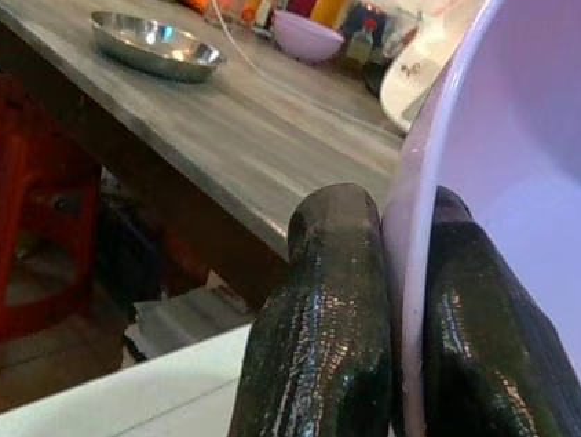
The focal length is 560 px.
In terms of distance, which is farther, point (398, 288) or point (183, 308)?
point (183, 308)

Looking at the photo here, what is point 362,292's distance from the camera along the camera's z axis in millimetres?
63

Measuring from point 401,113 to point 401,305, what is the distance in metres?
0.73

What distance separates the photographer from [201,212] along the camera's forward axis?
0.46 m

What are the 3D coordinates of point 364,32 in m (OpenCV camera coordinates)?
(0.141, -0.357, 1.045)

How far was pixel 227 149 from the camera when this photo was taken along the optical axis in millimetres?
500

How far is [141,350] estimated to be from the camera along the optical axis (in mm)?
947

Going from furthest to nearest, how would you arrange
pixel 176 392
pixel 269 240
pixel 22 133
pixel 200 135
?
pixel 22 133
pixel 200 135
pixel 269 240
pixel 176 392

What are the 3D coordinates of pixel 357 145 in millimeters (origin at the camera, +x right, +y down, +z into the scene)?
(80, -89, 666)

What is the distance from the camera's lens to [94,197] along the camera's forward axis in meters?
1.08

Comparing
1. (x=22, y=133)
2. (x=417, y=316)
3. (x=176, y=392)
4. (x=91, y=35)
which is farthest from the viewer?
(x=22, y=133)

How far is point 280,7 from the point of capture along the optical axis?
113.0 cm

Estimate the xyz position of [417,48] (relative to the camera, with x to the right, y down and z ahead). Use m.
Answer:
(0.189, -0.253, 0.809)

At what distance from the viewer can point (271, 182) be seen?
0.47 meters

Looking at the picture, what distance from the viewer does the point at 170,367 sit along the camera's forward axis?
0.25m

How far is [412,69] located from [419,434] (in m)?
0.79

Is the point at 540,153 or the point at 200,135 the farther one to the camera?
the point at 200,135

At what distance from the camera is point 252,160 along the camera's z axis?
0.50m

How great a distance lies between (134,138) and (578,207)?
1.424ft

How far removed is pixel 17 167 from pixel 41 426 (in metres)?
0.79

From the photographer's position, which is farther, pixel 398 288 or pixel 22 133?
pixel 22 133

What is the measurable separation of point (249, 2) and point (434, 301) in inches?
41.63

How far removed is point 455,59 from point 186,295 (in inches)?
39.52
